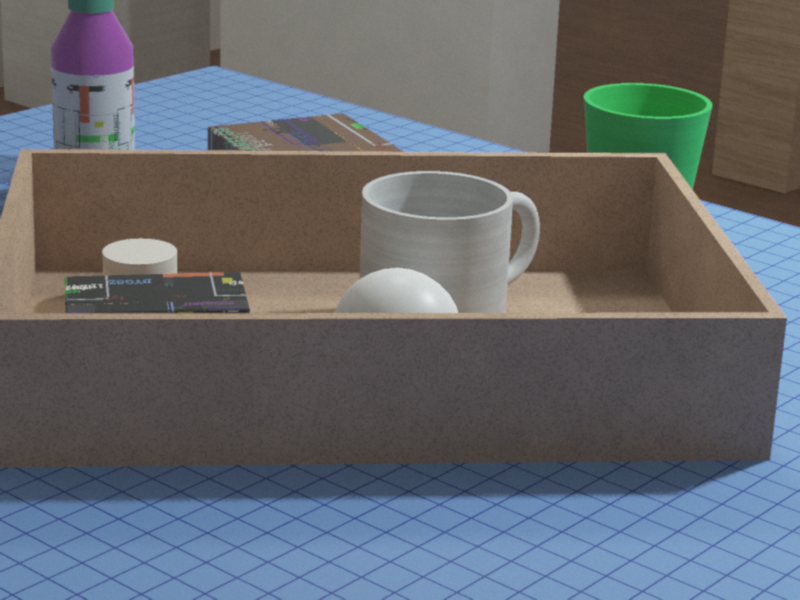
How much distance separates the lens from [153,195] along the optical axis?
113.1 centimetres

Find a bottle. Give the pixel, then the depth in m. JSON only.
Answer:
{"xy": [92, 80], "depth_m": 1.271}

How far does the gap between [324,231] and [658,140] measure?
0.210 meters

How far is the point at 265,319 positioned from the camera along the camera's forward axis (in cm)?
89.3

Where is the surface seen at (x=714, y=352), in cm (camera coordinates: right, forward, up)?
(15.0, 92.2, -2.5)

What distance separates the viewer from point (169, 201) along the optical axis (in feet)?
3.718

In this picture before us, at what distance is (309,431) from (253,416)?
2.8 centimetres

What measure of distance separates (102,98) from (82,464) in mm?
424

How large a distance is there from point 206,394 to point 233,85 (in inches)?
26.66

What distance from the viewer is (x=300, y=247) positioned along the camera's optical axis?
115.2 cm

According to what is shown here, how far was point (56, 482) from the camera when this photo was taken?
2.940 feet

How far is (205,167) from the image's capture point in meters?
1.128

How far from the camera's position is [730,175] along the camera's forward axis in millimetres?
3698

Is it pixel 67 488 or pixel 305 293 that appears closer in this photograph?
pixel 67 488

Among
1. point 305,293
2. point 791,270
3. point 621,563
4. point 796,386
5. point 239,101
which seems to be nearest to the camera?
point 621,563

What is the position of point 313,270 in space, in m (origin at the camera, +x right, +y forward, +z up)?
(-0.052, 1.157, 0.018)

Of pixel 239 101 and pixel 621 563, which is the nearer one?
pixel 621 563

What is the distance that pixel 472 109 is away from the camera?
119.40 inches
